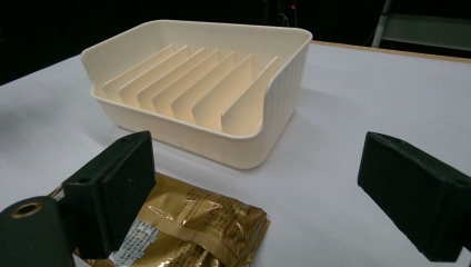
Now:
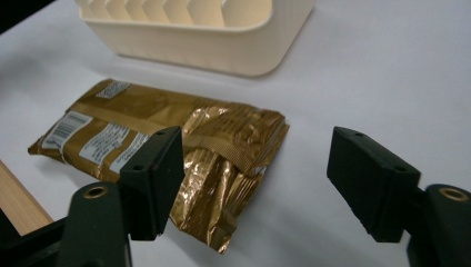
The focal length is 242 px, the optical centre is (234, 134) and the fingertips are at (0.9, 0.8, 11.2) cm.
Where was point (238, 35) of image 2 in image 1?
[232, 140]
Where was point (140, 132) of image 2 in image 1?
[137, 218]
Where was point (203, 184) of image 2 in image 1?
out of view
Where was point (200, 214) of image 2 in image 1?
out of view
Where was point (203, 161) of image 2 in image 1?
[194, 256]
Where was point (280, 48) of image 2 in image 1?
[266, 149]
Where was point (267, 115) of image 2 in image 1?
[251, 211]
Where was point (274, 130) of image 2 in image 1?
[257, 227]
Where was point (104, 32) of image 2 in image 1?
[111, 110]
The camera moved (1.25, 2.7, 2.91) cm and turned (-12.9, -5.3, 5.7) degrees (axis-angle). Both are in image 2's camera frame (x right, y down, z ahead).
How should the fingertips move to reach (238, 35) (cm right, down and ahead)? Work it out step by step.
Match in image 1: (232, 140)
Lens distortion: small
Without the rotation = (232, 140) rotated by (12.9, 5.3, -5.7) degrees = (253, 84)
Disparity in y = 84 - 35 = 49 px
Pixels from centre = 84 - 134 = -50 px
Depth = (focal length * move down - pixels from centre * move ahead) / disparity = (242 * 2.7 - (-50) * 2.91) / 49 = (653.4 - (-145.5)) / 49 = 798.9 / 49 = 16.3 cm
Right of the camera = (x - centre x) * depth / focal length = (238 - 234) * 16.3 / 242 = 0.3 cm
Down from the camera = (y - centre y) * depth / focal length = (35 - 134) * 16.3 / 242 = -6.7 cm
Offset = (right, down, depth) - fingertips = (0.3, -6.7, 16.3) - (0.9, 0.8, 11.2) = (-0.6, -7.5, 5.1) cm
Is that point where the fingertips would close? no
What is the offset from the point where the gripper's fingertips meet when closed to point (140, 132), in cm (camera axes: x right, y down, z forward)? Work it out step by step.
Match in image 1: (137, 218)
Lens distortion: small
Without the rotation = (137, 218) rotated by (12.9, 5.3, -5.7) degrees = (172, 166)
Disparity in y = 166 - 132 = 34 px
Pixels from centre = 166 - 134 = 32 px
Depth = (focal length * move down - pixels from centre * move ahead) / disparity = (242 * 2.7 - 32 * 2.91) / 34 = (653.4 - 93.12) / 34 = 560.28 / 34 = 16.5 cm
Right of the camera = (x - centre x) * depth / focal length = (140 - 234) * 16.5 / 242 = -6.4 cm
Down from the camera = (y - centre y) * depth / focal length = (132 - 134) * 16.5 / 242 = -0.1 cm
Offset = (right, down, depth) - fingertips = (-6.4, -0.1, 16.5) - (0.9, 0.8, 11.2) = (-7.3, -0.9, 5.3) cm
Is that point where the fingertips would close? no
